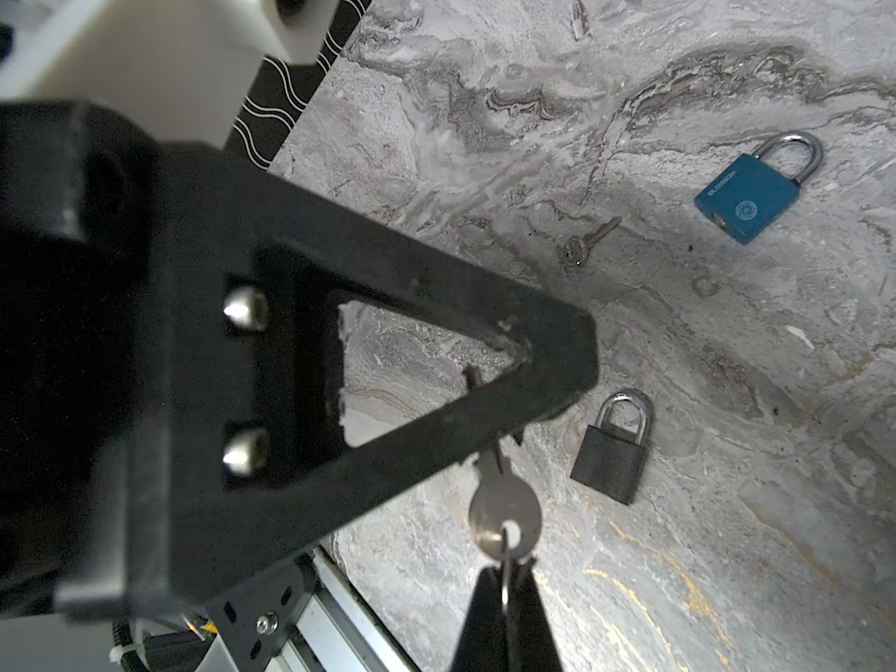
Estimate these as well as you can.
The estimate for the length of the padlock at (749,194) is 0.068 m.
The segment joining the key at (576,251) and the padlock at (749,194) has a length of 0.100 m.
Of the two, the padlock at (749,194) and the key at (576,251), the farther is the key.
